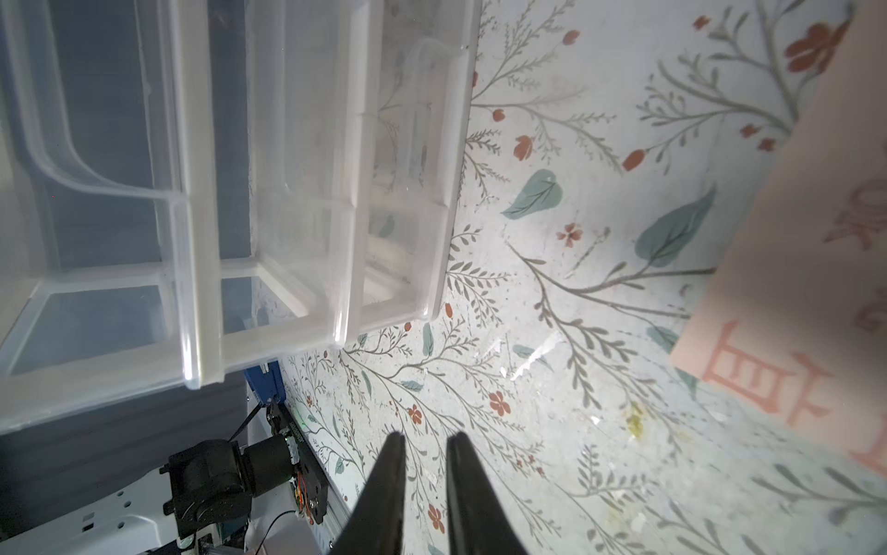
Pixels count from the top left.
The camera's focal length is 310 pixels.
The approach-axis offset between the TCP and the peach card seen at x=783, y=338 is 0.020m.
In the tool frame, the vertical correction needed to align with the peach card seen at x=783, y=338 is 0.025m up.
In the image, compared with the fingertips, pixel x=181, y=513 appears lower.
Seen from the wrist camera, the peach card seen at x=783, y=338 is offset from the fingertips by 0.115m right.
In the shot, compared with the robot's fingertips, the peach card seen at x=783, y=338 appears higher.
